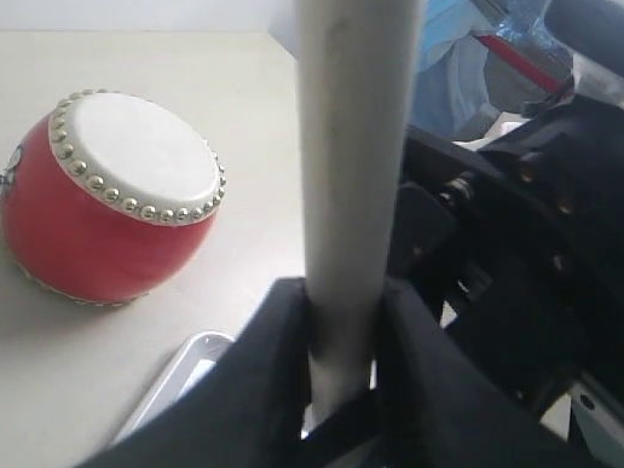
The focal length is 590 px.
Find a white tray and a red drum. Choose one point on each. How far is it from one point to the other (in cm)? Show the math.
White tray: pixel (177, 377), depth ≈ 41.2 cm
Red drum: pixel (104, 227), depth ≈ 36.2 cm
Gap across the image ≈ 11.3 cm
Depth gap = 41.2 - 36.2 = 5.0 cm
Straight-line distance = sqrt(gap across the image^2 + depth gap^2) = sqrt(11.3^2 + 5.0^2) = 12.4 cm
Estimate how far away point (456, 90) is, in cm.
216.2
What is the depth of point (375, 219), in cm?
8.7
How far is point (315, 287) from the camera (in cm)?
10.0
